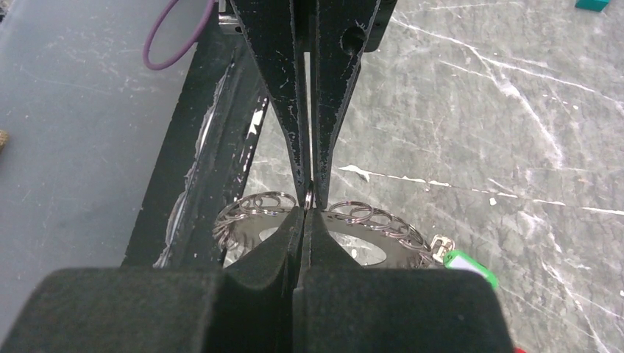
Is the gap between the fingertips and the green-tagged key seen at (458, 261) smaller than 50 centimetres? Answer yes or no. yes
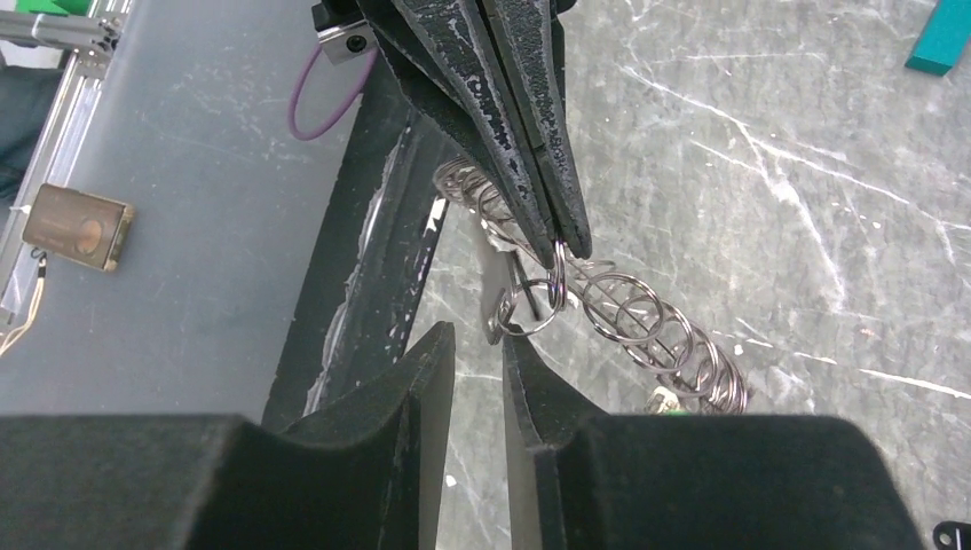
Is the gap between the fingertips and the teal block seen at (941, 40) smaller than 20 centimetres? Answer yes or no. no
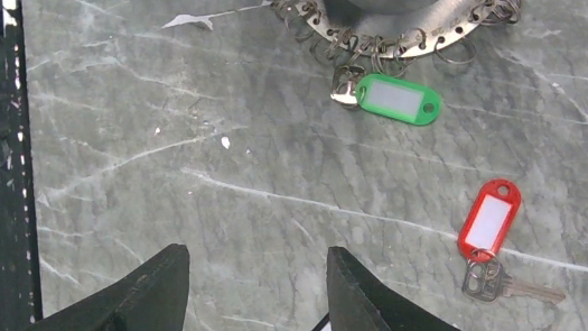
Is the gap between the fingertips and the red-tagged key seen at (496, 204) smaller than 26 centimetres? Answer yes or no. yes
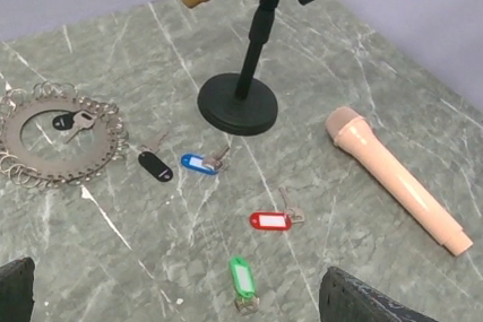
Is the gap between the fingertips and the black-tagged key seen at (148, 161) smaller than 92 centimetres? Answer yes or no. yes
